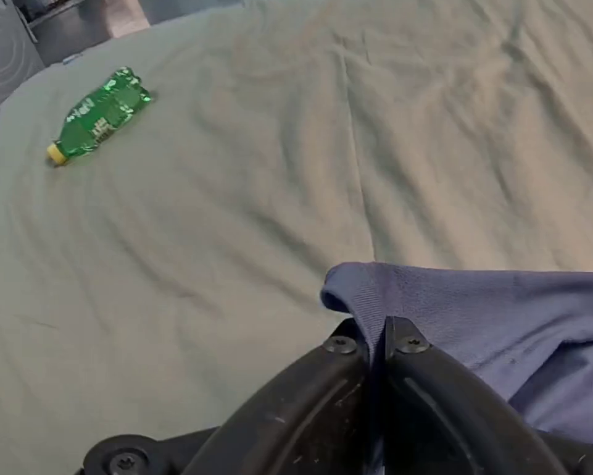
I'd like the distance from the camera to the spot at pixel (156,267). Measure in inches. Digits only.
10.9

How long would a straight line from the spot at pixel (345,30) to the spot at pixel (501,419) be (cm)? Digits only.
48.7

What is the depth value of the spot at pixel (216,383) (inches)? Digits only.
8.4

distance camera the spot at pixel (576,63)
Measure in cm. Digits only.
28.1

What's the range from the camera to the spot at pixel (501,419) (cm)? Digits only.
5.8

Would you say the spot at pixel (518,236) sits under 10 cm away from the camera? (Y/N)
N

